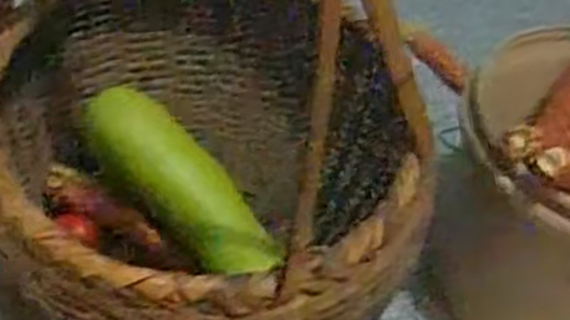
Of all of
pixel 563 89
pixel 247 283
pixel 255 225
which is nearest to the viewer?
pixel 247 283

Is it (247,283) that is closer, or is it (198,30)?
(247,283)

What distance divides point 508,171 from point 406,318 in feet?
0.739

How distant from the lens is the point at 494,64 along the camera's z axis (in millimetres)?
934

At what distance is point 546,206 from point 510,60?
21.3 cm

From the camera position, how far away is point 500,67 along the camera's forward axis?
0.936m

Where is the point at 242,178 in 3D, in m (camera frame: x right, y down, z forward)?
(-0.047, 0.020, 1.006)

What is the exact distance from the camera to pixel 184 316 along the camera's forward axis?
607mm

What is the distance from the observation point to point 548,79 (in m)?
0.942

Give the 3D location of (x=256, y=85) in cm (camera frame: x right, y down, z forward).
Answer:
(-2.9, -7.6, 93.9)

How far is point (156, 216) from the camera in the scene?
0.855m

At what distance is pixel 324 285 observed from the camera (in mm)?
631

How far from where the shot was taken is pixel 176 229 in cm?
85.4

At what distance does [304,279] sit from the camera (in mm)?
621

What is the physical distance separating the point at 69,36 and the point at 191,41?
0.118 m

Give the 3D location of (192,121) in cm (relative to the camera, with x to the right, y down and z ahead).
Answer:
(-9.8, -4.1, 96.6)

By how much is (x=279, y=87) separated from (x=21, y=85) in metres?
0.258

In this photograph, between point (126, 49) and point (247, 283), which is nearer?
point (247, 283)

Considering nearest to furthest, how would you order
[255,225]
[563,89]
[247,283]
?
[247,283] < [255,225] < [563,89]

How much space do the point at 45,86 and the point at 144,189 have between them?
0.159m

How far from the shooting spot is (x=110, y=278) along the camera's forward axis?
0.599 m

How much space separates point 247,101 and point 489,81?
0.812 feet
